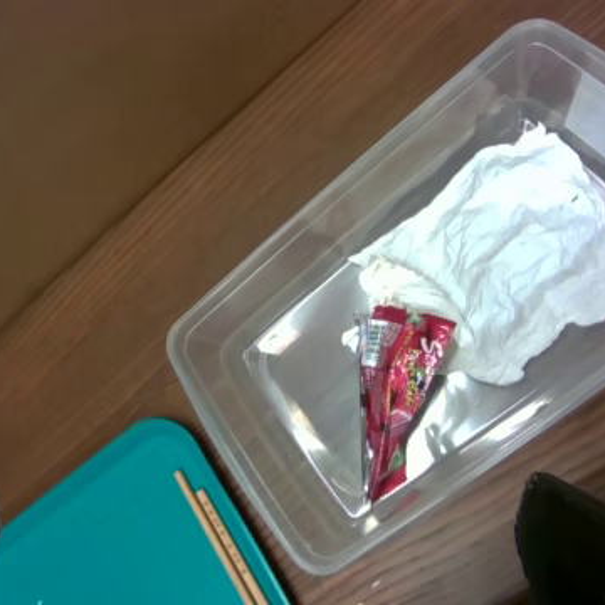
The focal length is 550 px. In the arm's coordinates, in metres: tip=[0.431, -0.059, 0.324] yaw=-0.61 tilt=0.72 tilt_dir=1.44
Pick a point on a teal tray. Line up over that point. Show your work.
Teal tray: at (108, 545)
Spot straight below the gripper: (427, 433)
Offset right in the image ≈ -0.277 m
Offset up in the image ≈ -0.103 m
Image right, in the arm's axes = (cos(yaw), sin(yaw)) = (cos(-0.61), sin(-0.61)) = (0.820, -0.573)
Image up, in the arm's axes = (-sin(yaw), cos(yaw)) = (0.573, 0.820)
Move = offset right × image right + offset up × image up = -0.277 × (0.820, -0.573) + (-0.103) × (0.573, 0.820) = (-0.286, 0.074) m
Target = tip + move = (0.431, -0.059) + (-0.286, 0.074) = (0.145, 0.015) m
Distance to move = √((-0.286)² + 0.074²) = 0.295 m
Already lined up (within 0.02 m)? 0.295 ≥ 0.02, so no
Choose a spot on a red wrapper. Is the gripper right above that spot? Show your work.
Red wrapper: at (405, 338)
Spot straight below the gripper: (427, 433)
Offset right in the image ≈ -0.006 m
Offset up in the image ≈ 0.063 m
Image right, in the arm's axes = (cos(yaw), sin(yaw)) = (cos(-0.61), sin(-0.61)) = (0.820, -0.573)
Image up, in the arm's axes = (-sin(yaw), cos(yaw)) = (0.573, 0.820)
Move = offset right × image right + offset up × image up = -0.006 × (0.820, -0.573) + 0.063 × (0.573, 0.820) = (0.031, 0.055) m
Target = tip + move = (0.431, -0.059) + (0.031, 0.055) = (0.462, -0.004) m
Distance to move = √(0.031² + 0.055²) = 0.063 m
Lined up (within 0.02 m)? 0.063 ≥ 0.02, so no
